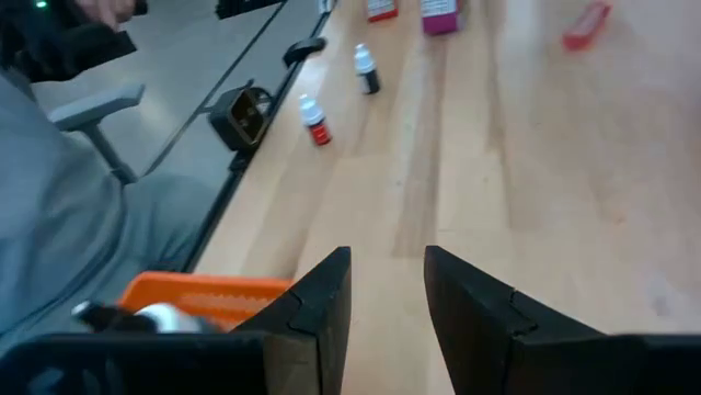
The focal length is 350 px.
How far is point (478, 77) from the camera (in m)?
0.330
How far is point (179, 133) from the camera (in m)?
2.308
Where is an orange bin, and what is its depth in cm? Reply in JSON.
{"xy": [225, 300], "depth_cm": 18.9}
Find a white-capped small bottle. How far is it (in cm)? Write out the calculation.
Position in the image: (366, 70)
Edge pixels: (359, 44), (372, 94)
Apparent size = sqrt((372 - 359)**2 + (94 - 44)**2) = 52 px
True size ~ 4.9 cm
Distance = focal length * true size / apparent size = 350 * 4.9 / 52 = 33.0 cm
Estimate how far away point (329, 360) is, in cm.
6.7
